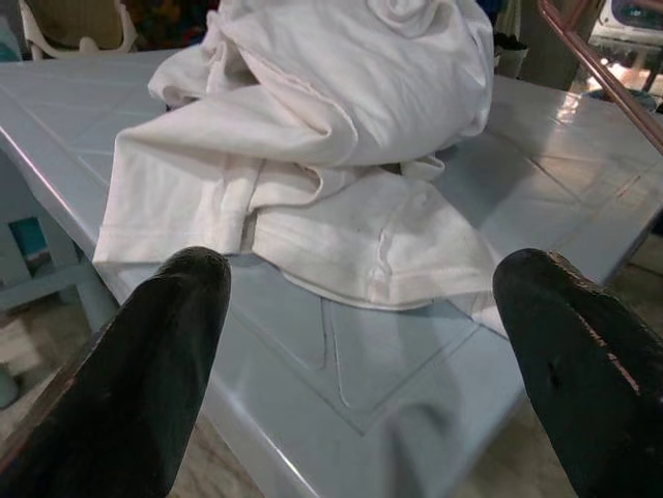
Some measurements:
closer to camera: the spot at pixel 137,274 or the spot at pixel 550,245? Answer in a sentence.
The nearer one is the spot at pixel 137,274.

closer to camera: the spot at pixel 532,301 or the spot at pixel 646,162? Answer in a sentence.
The nearer one is the spot at pixel 532,301.

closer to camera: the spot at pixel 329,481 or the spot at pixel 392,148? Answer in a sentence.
The nearer one is the spot at pixel 329,481.

